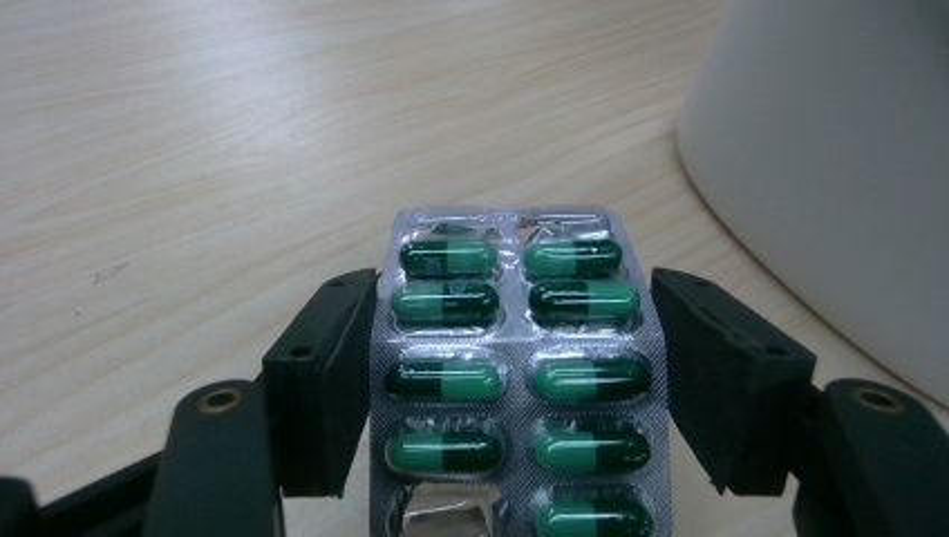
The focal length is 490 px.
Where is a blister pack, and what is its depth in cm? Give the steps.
Position in the image: (518, 439)
Opposite edges: (370, 372), (663, 372)
Span in pixels = 663 - 370 = 293 px
Physical span ≈ 5.1 cm
Depth = focal length * physical span / span in pixels = 490 * 5.1 / 293 = 8.5 cm
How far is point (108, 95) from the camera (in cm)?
20.8
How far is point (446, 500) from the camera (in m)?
0.078
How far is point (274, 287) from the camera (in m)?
0.166
